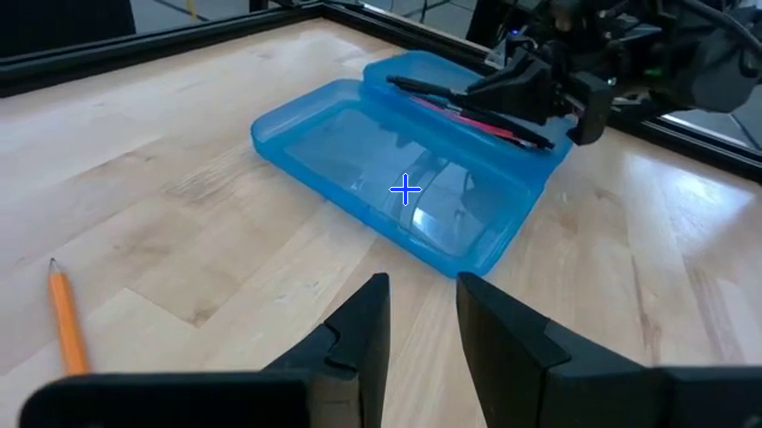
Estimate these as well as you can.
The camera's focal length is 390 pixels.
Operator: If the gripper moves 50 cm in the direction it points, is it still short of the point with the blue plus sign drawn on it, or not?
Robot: No.
